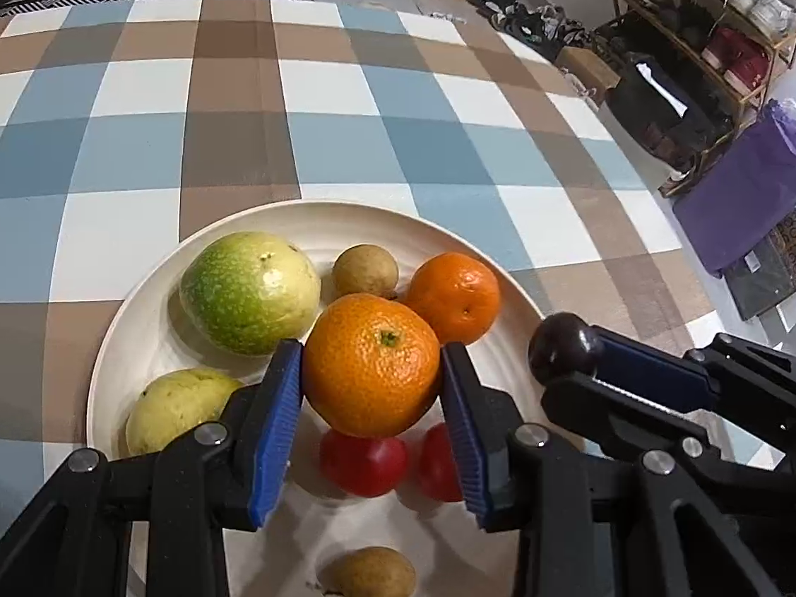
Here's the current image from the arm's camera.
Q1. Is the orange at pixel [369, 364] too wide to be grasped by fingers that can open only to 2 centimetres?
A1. Yes

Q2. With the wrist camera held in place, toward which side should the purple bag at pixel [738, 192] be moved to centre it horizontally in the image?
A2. left

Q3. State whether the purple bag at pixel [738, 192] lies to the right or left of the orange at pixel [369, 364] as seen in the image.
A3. right

